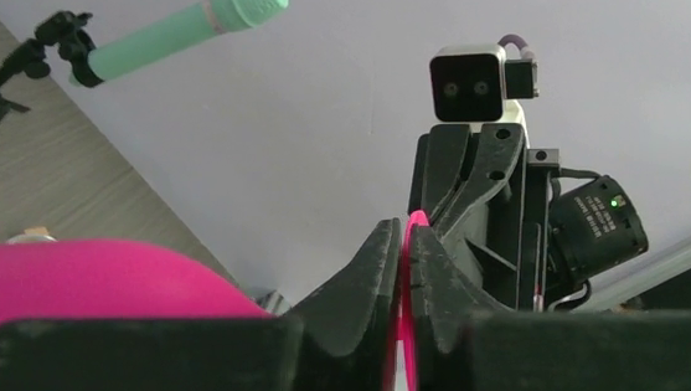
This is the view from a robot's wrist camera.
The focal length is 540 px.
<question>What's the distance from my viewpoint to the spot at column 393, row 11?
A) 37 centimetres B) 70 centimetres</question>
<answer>B) 70 centimetres</answer>
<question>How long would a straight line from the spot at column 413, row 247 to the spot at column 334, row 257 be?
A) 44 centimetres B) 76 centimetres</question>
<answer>B) 76 centimetres</answer>
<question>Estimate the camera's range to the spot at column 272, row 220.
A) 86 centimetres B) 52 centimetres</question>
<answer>A) 86 centimetres</answer>
